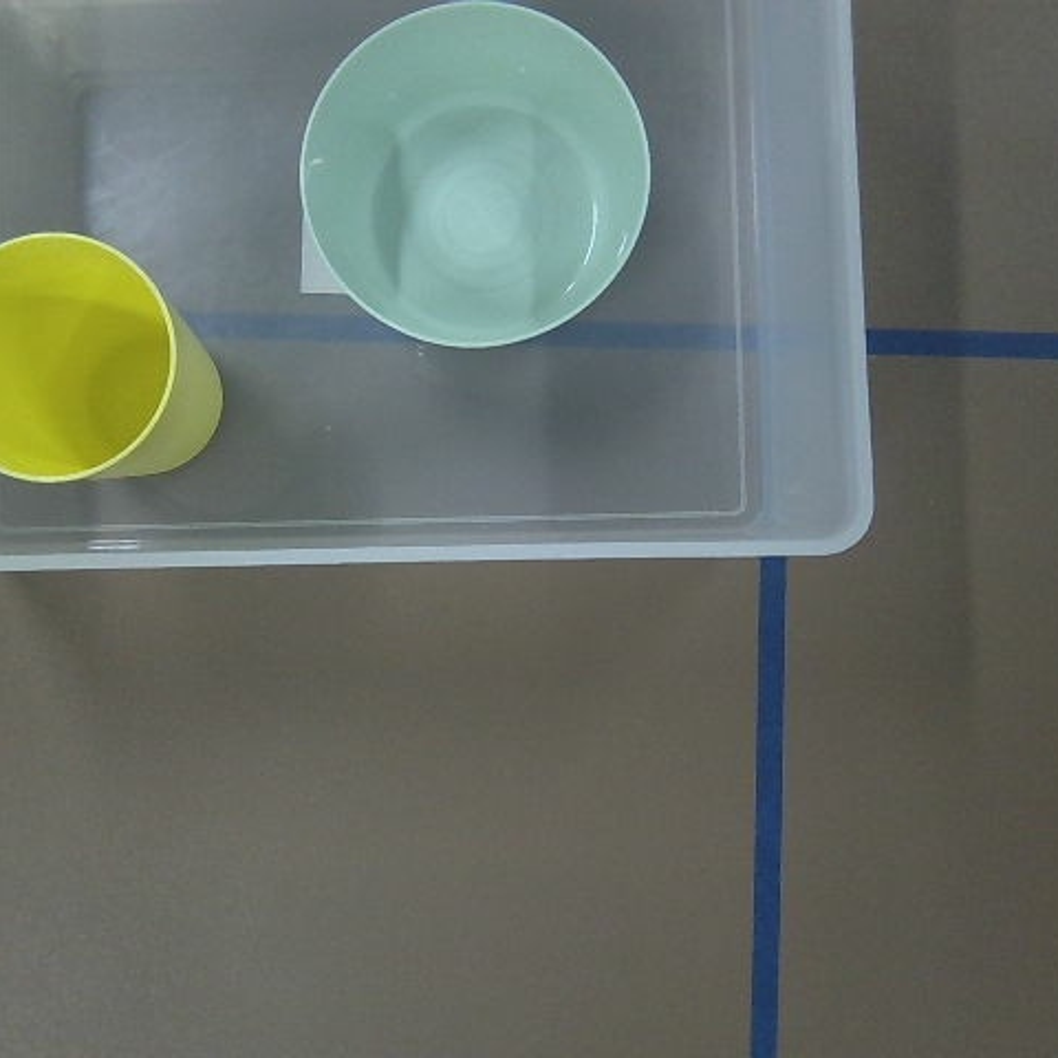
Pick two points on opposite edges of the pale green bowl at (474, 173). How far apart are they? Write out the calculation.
True size: about 12.0 cm
Edge pixels: (304, 132), (644, 217)
Size in the image = sqrt((644 - 304)^2 + (217 - 132)^2) = 350 px
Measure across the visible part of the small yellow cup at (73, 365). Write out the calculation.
True size: about 8.4 cm
Edge pixels: (63, 234), (82, 480)
Size in the image = sqrt((82 - 63)^2 + (480 - 234)^2) = 247 px
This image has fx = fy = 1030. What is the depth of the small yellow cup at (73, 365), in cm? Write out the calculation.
Depth = focal length * true size / size in the image = 1030 * 8.4 / 247 = 35.0 cm
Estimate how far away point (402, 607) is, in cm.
38.8
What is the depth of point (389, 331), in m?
0.39
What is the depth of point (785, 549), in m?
0.29
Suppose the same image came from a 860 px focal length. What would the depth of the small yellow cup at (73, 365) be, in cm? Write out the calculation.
Depth = focal length * true size / size in the image = 860 * 8.4 / 247 = 29.2 cm
